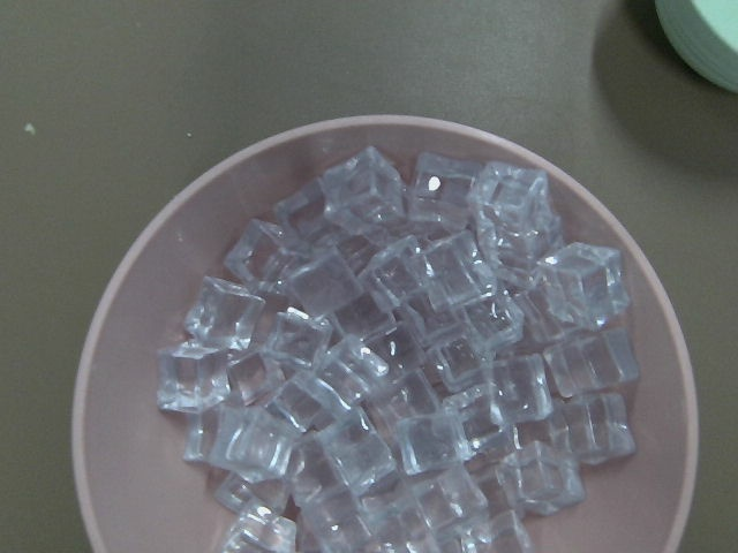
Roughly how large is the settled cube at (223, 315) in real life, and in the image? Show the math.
Real span ~ 2.6 cm
Edge pixels: (212, 346), (235, 284)
Apparent span = sqrt((235 - 212)**2 + (346 - 284)**2) = 66 px
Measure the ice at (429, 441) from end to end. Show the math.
Real span ~ 2.5 cm
Edge pixels: (400, 448), (464, 434)
Apparent span = sqrt((464 - 400)**2 + (448 - 434)**2) = 66 px
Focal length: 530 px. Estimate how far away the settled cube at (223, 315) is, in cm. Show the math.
Distance = focal length * real span / apparent span = 530 * 2.6 / 66 = 20.9 cm
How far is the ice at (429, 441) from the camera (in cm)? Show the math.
Distance = focal length * real span / apparent span = 530 * 2.5 / 66 = 20.1 cm
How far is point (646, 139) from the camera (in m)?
0.281
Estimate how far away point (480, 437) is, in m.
0.217
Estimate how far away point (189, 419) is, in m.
0.215
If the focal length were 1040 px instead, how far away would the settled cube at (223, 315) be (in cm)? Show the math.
Distance = focal length * real span / apparent span = 1040 * 2.6 / 66 = 41.0 cm
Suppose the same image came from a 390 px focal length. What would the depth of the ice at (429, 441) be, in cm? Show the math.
Distance = focal length * real span / apparent span = 390 * 2.5 / 66 = 14.8 cm
